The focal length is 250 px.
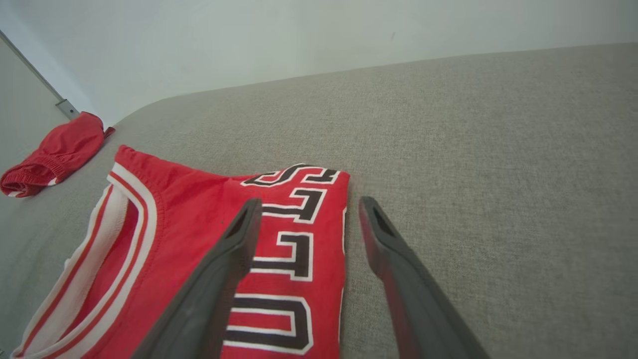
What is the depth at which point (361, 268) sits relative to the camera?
13.9 centimetres

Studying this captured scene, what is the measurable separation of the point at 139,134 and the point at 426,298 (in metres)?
0.45

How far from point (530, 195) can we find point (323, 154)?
143 millimetres

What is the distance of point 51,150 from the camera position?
1.137 feet

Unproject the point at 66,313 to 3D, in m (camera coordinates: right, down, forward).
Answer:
(-0.159, 0.085, 0.144)

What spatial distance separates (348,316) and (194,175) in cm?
14.6

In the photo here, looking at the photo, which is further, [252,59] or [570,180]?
[252,59]

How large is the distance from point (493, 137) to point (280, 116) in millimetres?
205

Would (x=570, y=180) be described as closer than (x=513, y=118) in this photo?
Yes

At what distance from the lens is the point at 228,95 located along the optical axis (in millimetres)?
396

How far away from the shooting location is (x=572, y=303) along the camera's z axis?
100mm

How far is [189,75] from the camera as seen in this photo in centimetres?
65.8

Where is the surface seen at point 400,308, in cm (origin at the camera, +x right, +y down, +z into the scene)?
(2.3, 3.6, 6.6)

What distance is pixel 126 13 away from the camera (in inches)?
23.12

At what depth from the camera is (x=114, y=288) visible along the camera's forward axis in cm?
14.3

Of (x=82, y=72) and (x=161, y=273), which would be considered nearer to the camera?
(x=161, y=273)

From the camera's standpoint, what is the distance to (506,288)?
11.2 cm

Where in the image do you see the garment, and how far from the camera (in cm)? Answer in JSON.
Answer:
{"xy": [199, 240], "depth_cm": 15.4}
